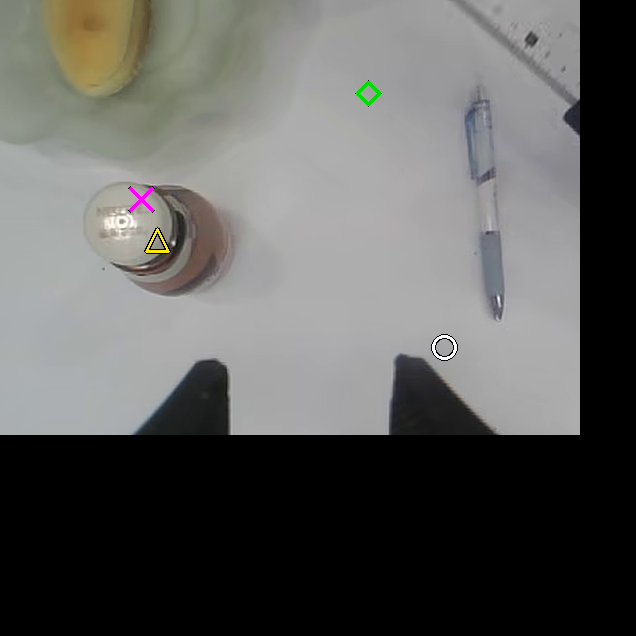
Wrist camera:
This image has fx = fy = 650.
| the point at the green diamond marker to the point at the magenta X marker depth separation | 17.4 cm |
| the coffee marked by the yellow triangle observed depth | 25.5 cm |
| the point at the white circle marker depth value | 40.6 cm |
